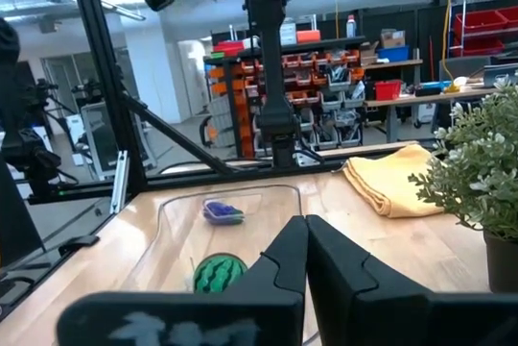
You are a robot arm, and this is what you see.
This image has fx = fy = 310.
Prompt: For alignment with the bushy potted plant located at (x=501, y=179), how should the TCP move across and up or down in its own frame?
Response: You'd move 15.8 cm to the right and 2.9 cm down.

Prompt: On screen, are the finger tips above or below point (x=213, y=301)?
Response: In the photo, the finger tips are above point (x=213, y=301).

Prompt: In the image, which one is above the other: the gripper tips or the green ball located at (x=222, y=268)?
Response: In the image, the gripper tips are above the green ball located at (x=222, y=268).

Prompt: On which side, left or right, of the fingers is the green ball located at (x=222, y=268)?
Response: Left, I think.

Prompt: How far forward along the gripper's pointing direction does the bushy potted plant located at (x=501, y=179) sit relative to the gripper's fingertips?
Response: The bushy potted plant located at (x=501, y=179): 11.7 cm.

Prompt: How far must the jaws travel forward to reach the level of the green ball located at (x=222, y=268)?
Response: Around 16.4 cm forward.

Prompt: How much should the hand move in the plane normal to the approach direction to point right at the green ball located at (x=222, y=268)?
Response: Aligning the claw with the green ball located at (x=222, y=268) in gripper coordinates takes 6.3 cm to the left and 14.4 cm down.

